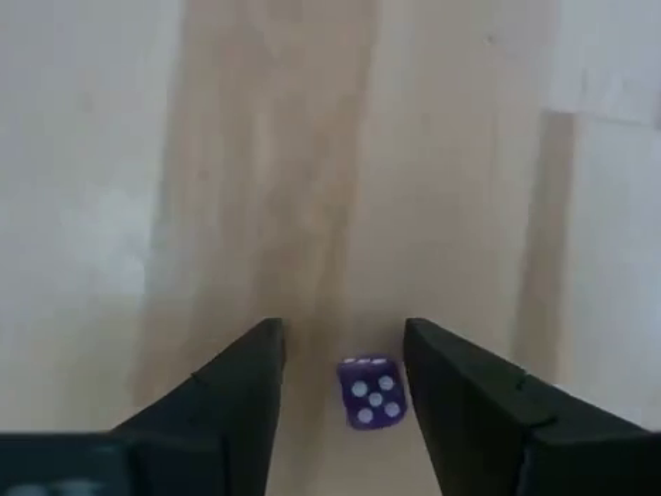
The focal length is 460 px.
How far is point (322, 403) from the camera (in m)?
0.109
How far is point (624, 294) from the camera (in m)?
0.112
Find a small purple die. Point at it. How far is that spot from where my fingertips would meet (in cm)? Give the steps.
Where the fingertips would meet: pixel (347, 338), depth ≈ 11.0 cm
Small purple die: pixel (372, 392), depth ≈ 10.3 cm
Forward = object depth − fingertip depth = 10.3 − 11.0 = -0.7 cm
Right of the fingertips ≈ 0.5 cm
Down from the fingertips ≈ 1.1 cm
Straight-line distance = √(forward² + right² + down²) = √((-0.7)² + 0.5² + 1.1²) = 1.4 cm
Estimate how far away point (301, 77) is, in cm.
10.9
